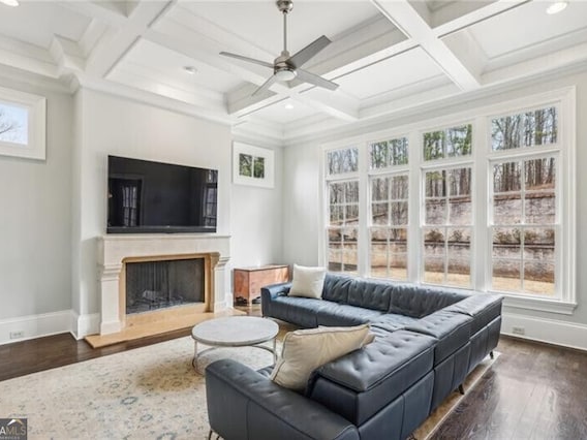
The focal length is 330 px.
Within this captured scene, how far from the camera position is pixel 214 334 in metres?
3.08

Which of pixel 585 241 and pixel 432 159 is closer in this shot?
pixel 585 241

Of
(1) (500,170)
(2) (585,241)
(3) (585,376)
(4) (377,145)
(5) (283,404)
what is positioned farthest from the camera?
(4) (377,145)

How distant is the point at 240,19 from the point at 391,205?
346cm

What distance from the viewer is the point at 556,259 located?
3.86 m

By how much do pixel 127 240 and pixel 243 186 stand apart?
8.08ft

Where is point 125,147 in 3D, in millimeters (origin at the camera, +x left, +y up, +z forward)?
(2253, 977, 4442)

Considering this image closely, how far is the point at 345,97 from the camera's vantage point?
500cm

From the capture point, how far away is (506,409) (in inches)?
98.0

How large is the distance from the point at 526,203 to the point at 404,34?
8.57 feet

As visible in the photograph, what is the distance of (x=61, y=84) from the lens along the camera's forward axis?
4172 mm

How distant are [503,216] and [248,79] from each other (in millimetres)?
3633

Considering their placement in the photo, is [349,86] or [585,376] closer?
[585,376]

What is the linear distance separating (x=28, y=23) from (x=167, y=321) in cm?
379

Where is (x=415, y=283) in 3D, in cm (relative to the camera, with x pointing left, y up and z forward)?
(-183, -95, 495)

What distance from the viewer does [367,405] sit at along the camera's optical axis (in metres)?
1.48

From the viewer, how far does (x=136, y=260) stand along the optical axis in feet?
14.5

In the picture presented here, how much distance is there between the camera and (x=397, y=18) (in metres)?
2.74

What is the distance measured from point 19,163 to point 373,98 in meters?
4.79

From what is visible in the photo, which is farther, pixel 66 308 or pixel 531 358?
pixel 66 308

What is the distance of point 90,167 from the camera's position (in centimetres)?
413

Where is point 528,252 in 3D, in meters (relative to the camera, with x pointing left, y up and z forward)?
(-2.89, -0.40, 4.07)

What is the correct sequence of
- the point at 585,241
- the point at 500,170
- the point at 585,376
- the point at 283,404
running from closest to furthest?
the point at 283,404 → the point at 585,376 → the point at 585,241 → the point at 500,170
